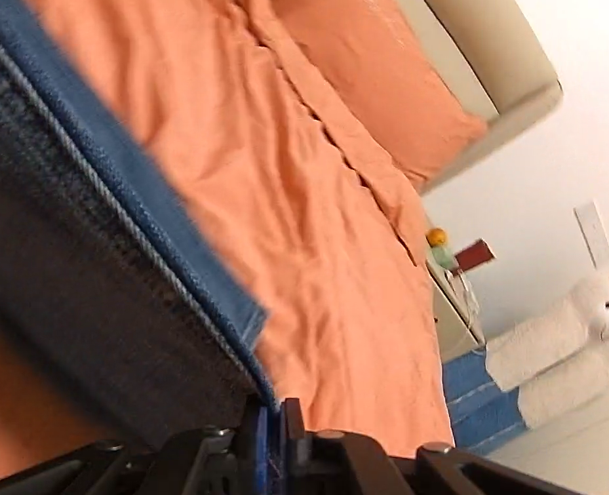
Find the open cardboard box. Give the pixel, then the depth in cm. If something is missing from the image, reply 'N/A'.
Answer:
N/A
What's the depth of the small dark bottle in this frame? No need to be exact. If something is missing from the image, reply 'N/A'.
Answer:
N/A
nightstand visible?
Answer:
yes
